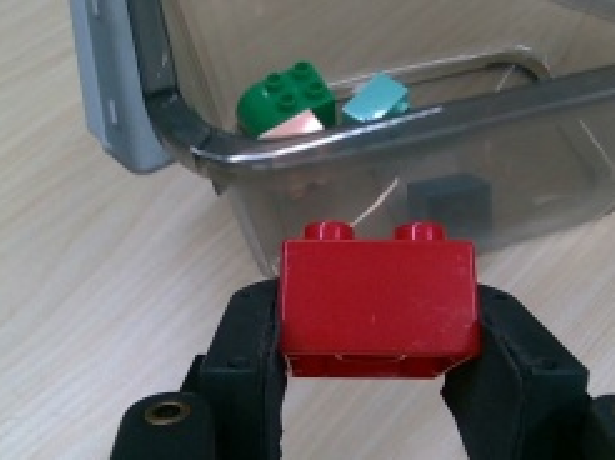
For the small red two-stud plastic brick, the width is 33 mm.
